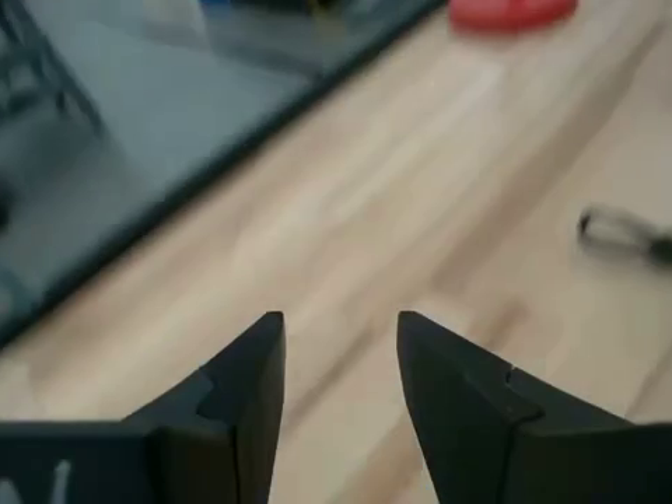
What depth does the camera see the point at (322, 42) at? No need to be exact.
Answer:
~103 inches
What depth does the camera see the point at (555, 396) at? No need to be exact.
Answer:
~3 inches
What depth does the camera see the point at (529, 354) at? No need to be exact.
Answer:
~11 inches
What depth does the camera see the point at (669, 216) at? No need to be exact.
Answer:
~13 inches
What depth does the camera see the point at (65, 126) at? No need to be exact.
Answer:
~101 inches
